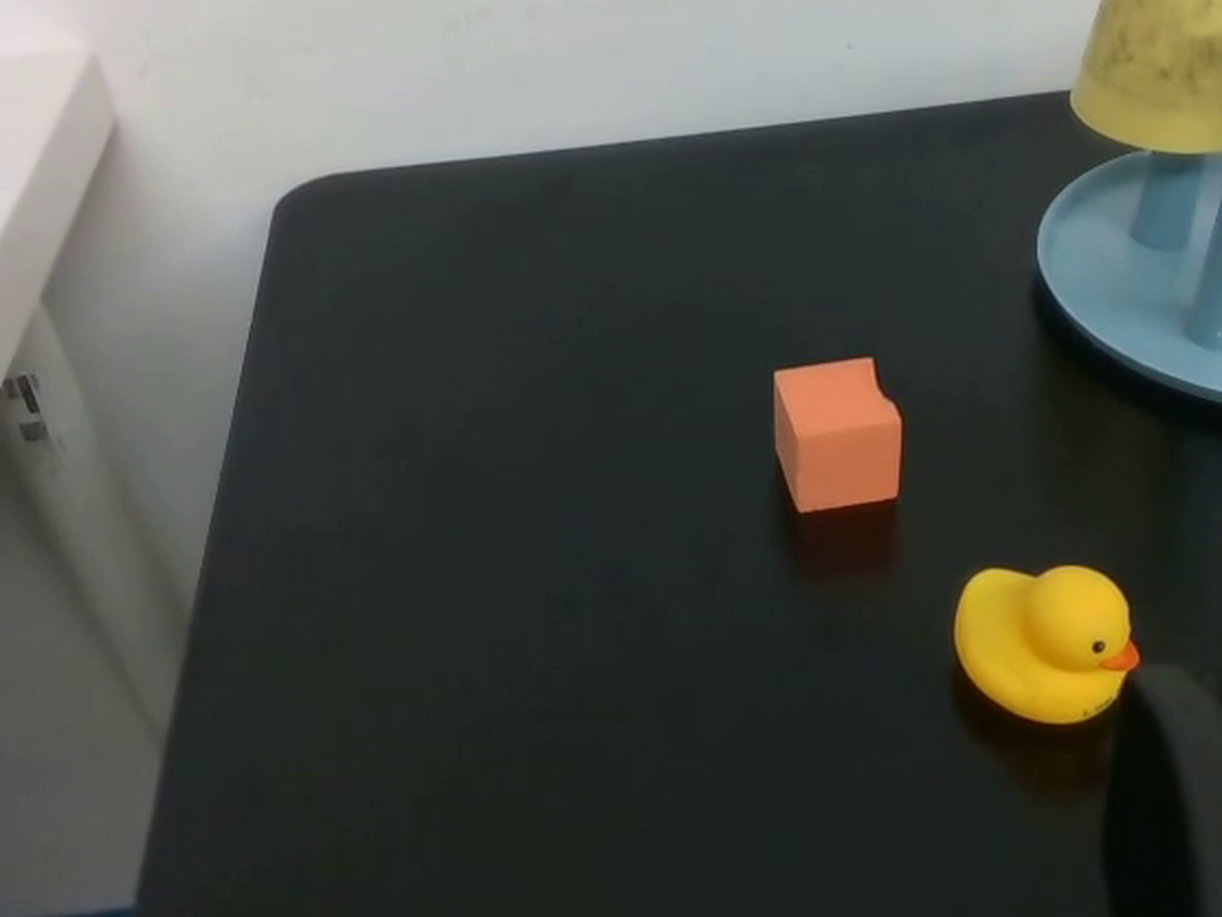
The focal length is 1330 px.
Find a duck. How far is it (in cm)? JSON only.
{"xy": [1045, 641], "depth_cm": 38.8}
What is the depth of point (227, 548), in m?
0.477
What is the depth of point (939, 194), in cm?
63.7
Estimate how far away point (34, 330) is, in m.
0.689
